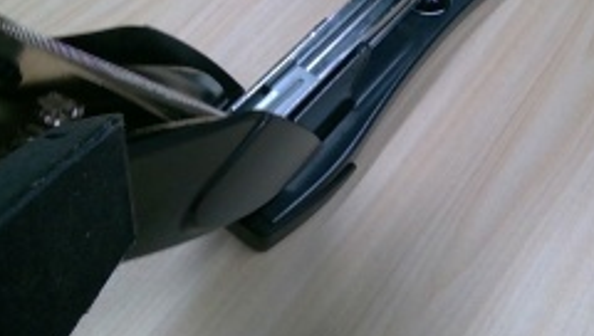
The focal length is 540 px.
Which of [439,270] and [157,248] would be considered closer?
[157,248]

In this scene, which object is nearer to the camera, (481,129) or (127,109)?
(127,109)

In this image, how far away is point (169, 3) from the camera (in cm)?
26.0

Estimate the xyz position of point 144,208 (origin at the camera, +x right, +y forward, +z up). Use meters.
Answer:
(-0.029, 0.107, -0.008)

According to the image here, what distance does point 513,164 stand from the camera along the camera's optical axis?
219 mm

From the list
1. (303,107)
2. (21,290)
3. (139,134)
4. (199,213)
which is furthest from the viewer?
(303,107)

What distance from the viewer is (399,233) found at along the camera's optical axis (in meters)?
0.21

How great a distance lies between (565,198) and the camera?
0.21 meters

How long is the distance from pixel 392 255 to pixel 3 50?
15.0 cm

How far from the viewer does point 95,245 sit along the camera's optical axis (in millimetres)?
85

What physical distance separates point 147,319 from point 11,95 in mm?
122

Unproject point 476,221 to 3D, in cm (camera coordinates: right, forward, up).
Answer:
(7.2, 20.9, -2.1)

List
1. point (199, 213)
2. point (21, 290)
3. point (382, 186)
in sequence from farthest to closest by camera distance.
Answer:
point (382, 186), point (199, 213), point (21, 290)

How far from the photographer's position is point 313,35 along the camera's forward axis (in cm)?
19.7

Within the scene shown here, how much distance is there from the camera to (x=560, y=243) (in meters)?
0.20

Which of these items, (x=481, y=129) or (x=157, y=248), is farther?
(x=481, y=129)

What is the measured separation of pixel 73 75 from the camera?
0.286 feet

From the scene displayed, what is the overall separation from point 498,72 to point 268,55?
0.11 m

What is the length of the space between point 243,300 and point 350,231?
0.05m

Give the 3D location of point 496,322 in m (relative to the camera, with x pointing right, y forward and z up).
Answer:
(0.073, 0.192, -0.056)

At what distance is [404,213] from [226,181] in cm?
9.4

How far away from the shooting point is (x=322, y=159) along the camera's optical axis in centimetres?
20.9
